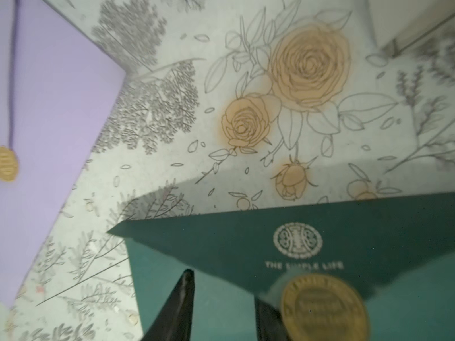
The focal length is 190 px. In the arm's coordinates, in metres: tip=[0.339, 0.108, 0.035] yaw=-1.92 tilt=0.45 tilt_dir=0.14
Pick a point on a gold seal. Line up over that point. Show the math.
Gold seal: at (5, 160)
Going straight down, the gripper lands at: (233, 255)
Error right in the image ~ -0.178 m
Error up in the image ~ 0.054 m
Image right, in the arm's axes = (cos(yaw), sin(yaw)) = (cos(-1.92), sin(-1.92)) = (-0.342, -0.940)
Image up, in the arm's axes = (-sin(yaw), cos(yaw)) = (0.940, -0.342)
Move = error right * image right + error up * image up = -0.178 * (-0.342, -0.940) + 0.054 * (0.940, -0.342) = (0.112, 0.149) m
Goal = tip + move = (0.339, 0.108) + (0.112, 0.149) = (0.451, 0.257) m
Distance to move = sqrt(0.112**2 + 0.149**2) = 0.186 m
Lined up to begin with (within 0.02 m)? 0.186 >= 0.02, so no
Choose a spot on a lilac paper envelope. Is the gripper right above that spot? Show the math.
Lilac paper envelope: at (68, 83)
Going straight down, the gripper lands at: (233, 255)
Error right in the image ~ -0.112 m
Error up in the image ~ 0.103 m
Image right, in the arm's axes = (cos(yaw), sin(yaw)) = (cos(-1.92), sin(-1.92)) = (-0.342, -0.940)
Image up, in the arm's axes = (-sin(yaw), cos(yaw)) = (0.940, -0.342)
Move = error right * image right + error up * image up = -0.112 * (-0.342, -0.940) + 0.103 * (0.940, -0.342) = (0.135, 0.070) m
Goal = tip + move = (0.339, 0.108) + (0.135, 0.070) = (0.474, 0.178) m
Distance to move = sqrt(0.135**2 + 0.070**2) = 0.152 m
Lined up (within 0.02 m)? 0.152 >= 0.02, so no
